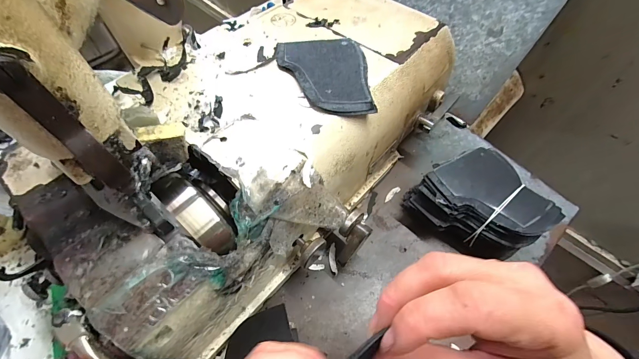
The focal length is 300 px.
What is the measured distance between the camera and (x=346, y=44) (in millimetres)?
337

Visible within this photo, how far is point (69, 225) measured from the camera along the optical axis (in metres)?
0.228

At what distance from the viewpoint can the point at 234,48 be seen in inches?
13.40

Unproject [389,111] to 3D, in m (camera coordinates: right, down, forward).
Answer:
(0.076, -0.075, 0.326)

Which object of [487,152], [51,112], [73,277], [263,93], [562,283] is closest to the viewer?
[51,112]

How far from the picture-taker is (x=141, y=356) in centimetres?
21.0

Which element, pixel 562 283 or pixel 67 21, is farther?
pixel 562 283

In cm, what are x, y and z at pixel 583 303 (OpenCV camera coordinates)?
(60.7, 28.7, 68.9)

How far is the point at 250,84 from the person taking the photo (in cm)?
30.8

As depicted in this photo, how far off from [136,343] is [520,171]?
478 mm

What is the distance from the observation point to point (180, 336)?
0.761 feet

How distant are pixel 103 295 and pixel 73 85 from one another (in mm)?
138

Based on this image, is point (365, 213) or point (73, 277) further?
point (365, 213)

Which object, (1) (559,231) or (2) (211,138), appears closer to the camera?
(2) (211,138)

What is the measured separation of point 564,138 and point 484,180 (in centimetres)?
32.1

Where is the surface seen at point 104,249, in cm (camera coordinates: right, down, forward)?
(-15.2, 5.0, 21.2)

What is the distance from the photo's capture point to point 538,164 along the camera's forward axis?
1.891 feet

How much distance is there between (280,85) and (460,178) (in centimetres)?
22.4

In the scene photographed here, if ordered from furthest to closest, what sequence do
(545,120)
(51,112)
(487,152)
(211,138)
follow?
(545,120) > (487,152) > (211,138) > (51,112)

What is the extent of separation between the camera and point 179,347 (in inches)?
9.54

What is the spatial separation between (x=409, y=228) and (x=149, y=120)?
309 millimetres

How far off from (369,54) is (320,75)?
7.1 cm

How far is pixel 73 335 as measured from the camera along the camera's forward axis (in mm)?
199
